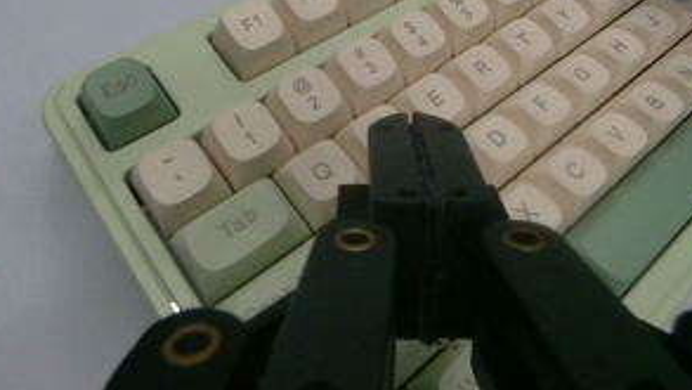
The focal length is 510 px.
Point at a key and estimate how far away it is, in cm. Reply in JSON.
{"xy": [251, 228], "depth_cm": 11.4}
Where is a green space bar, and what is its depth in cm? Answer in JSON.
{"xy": [622, 235], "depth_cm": 12.4}
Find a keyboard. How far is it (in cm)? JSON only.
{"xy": [638, 91], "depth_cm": 14.9}
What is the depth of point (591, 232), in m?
0.124
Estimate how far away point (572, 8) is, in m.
0.163
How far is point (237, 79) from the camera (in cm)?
14.4
